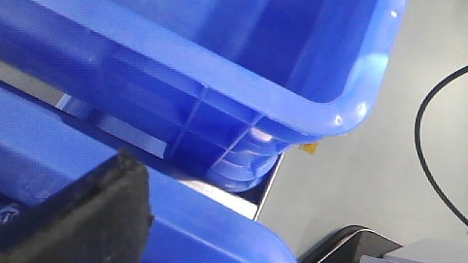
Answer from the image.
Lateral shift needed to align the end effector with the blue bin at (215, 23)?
6.7cm to the left
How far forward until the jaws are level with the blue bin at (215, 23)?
approximately 27.4cm
